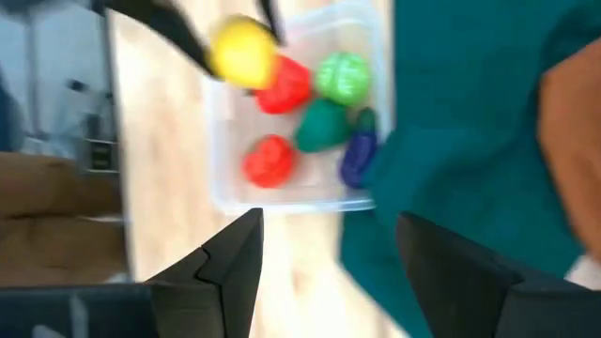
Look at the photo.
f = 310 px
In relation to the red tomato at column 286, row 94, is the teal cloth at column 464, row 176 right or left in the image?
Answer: right
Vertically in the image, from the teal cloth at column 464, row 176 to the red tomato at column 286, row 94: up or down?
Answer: up
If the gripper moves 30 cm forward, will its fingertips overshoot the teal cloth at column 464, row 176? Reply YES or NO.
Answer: YES
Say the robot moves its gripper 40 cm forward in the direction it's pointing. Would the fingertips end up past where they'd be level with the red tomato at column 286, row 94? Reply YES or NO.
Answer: YES
